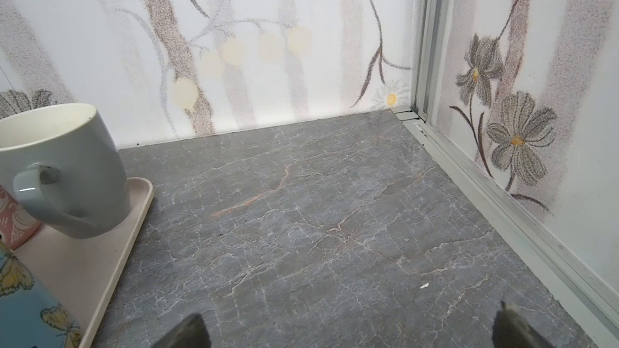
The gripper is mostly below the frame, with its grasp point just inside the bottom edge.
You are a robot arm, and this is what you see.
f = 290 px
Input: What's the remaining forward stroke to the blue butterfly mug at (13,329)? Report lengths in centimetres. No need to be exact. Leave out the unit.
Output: 4
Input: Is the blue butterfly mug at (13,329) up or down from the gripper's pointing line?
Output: down
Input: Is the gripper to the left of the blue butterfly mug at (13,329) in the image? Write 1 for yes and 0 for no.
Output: 0
